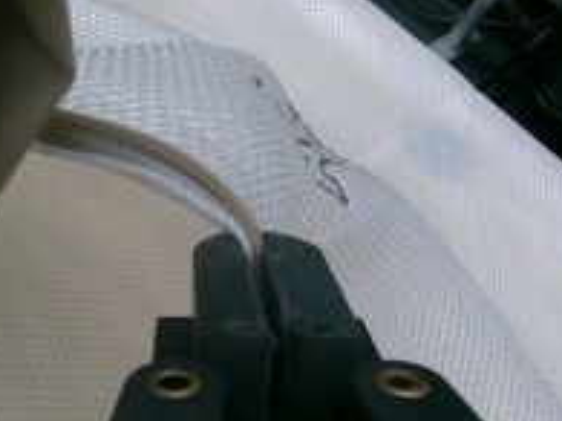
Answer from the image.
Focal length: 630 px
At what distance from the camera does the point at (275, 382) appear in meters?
Around 0.082 m.

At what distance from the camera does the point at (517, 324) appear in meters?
Around 0.329 m.

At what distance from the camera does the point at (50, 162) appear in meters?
Around 0.255 m.

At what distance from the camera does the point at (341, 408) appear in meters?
Around 0.078 m.

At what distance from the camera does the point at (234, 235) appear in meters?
Around 0.120 m.

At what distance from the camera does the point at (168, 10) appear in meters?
Around 0.370 m.

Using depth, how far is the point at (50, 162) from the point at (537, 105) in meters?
I'd say 0.863 m.

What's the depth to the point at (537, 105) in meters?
Roughly 0.971 m from the viewpoint.

